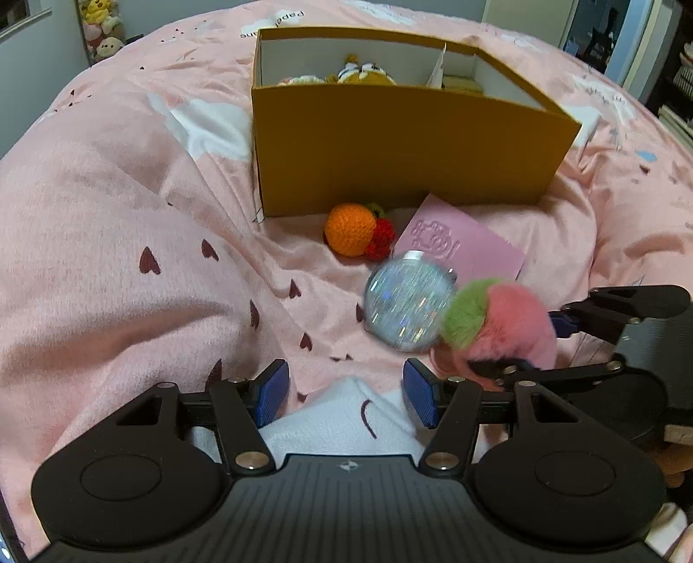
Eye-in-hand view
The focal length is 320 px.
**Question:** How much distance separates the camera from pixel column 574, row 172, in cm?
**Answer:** 28.2

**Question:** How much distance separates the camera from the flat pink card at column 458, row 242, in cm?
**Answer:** 25.5

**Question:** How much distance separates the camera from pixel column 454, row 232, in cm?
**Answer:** 25.7

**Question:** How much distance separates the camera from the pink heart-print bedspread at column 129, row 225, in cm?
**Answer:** 12.6

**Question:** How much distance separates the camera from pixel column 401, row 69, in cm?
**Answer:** 35.4

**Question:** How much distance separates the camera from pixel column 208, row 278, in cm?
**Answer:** 14.3

